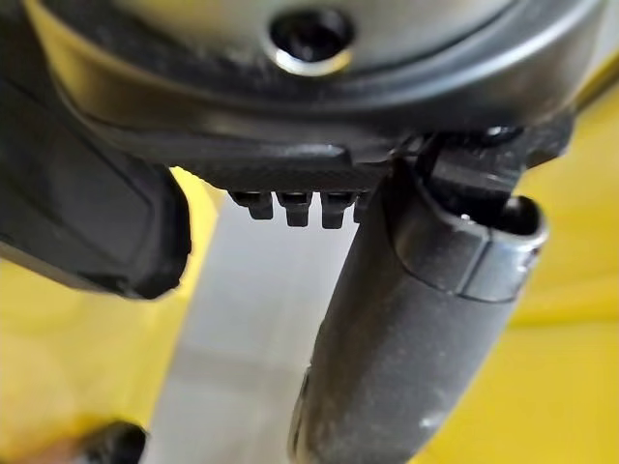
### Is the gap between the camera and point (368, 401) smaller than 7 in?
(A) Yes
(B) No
(A)

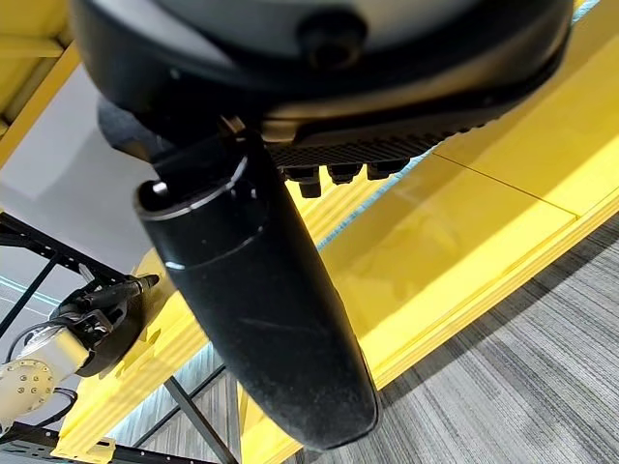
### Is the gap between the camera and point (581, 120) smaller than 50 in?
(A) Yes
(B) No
(A)

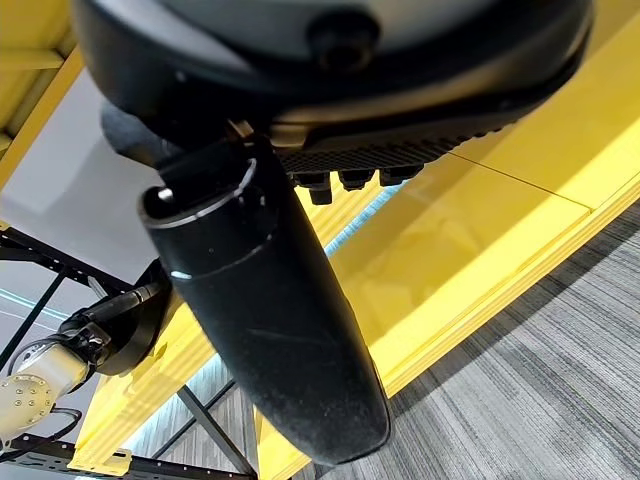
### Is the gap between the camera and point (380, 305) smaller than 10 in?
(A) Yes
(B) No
(B)

